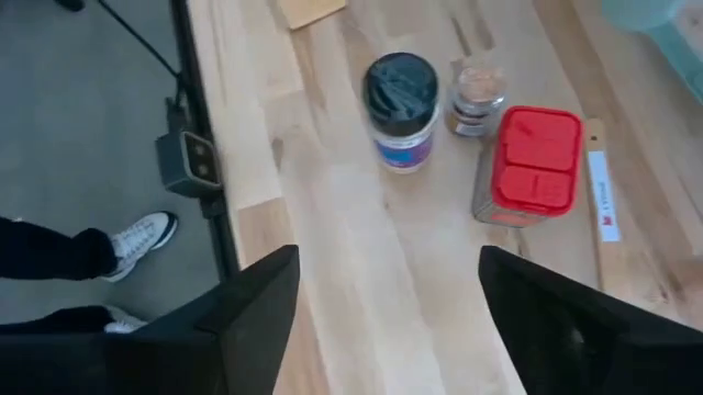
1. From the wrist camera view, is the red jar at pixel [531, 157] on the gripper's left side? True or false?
false
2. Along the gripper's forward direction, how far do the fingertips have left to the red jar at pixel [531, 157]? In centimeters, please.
11.4 centimeters
